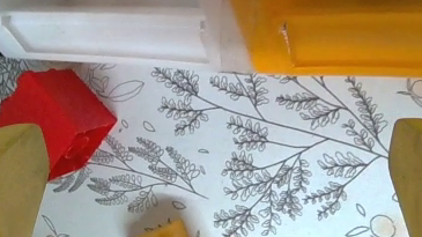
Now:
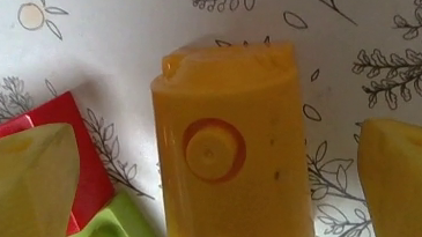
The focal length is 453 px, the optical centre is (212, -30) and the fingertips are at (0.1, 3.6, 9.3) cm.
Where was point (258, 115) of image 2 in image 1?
out of view
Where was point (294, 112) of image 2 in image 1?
out of view
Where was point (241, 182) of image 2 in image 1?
out of view
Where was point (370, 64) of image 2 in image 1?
[221, 219]
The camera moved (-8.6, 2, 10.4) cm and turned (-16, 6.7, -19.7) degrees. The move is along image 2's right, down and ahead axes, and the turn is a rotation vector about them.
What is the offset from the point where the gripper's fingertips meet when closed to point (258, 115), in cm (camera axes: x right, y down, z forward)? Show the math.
Match in image 1: out of view, so can't triangulate
Depth ~ 9.0 cm
Right of the camera = (x - centre x) * depth / focal length = (258 - 212) * 9.0 / 453 = 0.9 cm
Down from the camera = (y - centre y) * depth / focal length = (115 - (-30)) * 9.0 / 453 = 2.9 cm
From the fingertips = (right, down, depth) - fingertips = (0.9, 2.9, 9.0) - (0.1, 3.6, 9.3) = (0.8, -0.7, -0.3) cm
Between the fingers? yes
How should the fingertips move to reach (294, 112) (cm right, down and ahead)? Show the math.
Match in image 1: out of view, so can't triangulate
Depth ~ 9.6 cm
Right of the camera = (x - centre x) * depth / focal length = (294 - 212) * 9.6 / 453 = 1.7 cm
Down from the camera = (y - centre y) * depth / focal length = (112 - (-30)) * 9.6 / 453 = 3.0 cm
From the fingertips = (right, down, depth) - fingertips = (1.7, 3.0, 9.6) - (0.1, 3.6, 9.3) = (1.6, -0.6, 0.3) cm
Between the fingers? yes
